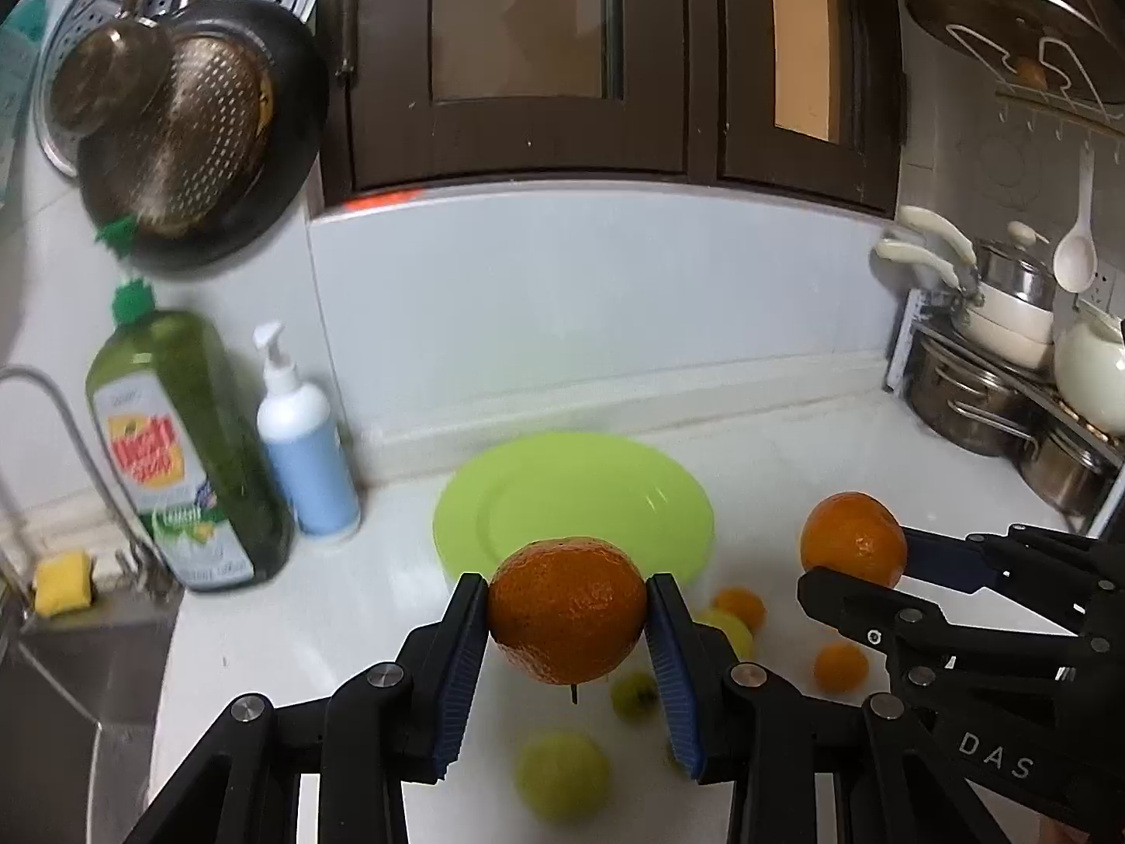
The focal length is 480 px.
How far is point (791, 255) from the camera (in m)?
0.46
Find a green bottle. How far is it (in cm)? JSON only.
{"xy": [181, 443], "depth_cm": 23.9}
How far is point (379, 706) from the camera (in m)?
0.07
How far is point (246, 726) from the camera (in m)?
0.06
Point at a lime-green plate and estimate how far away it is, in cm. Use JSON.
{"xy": [611, 488], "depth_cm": 41.9}
